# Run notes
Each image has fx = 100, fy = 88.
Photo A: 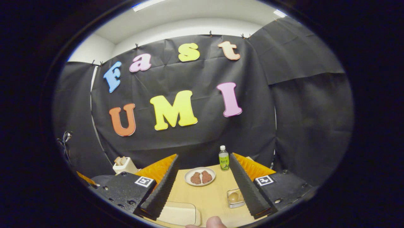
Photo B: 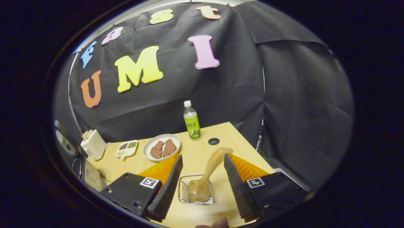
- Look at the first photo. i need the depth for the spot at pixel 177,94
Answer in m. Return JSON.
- {"answer_m": 0.789}
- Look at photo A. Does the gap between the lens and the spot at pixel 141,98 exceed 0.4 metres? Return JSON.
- {"answer": true}
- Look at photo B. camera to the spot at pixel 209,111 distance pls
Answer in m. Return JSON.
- {"answer_m": 0.715}
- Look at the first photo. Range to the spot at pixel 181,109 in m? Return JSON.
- {"answer_m": 0.789}
